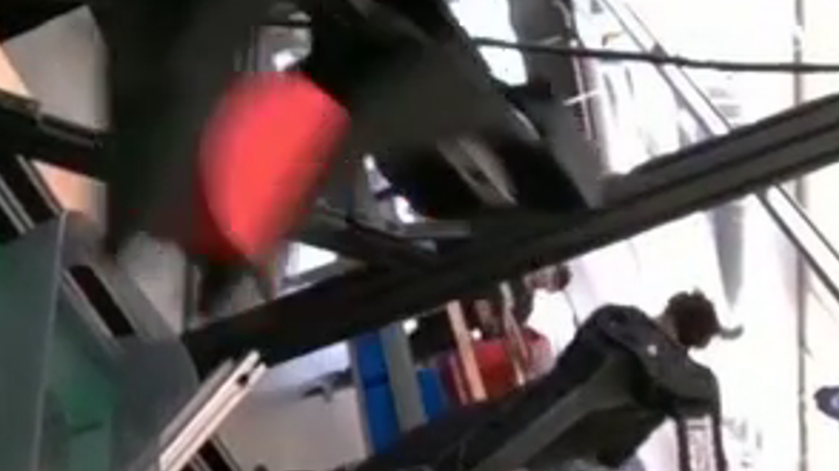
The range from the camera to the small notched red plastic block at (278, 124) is 0.180 m.
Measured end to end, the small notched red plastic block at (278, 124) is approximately 0.040 m.
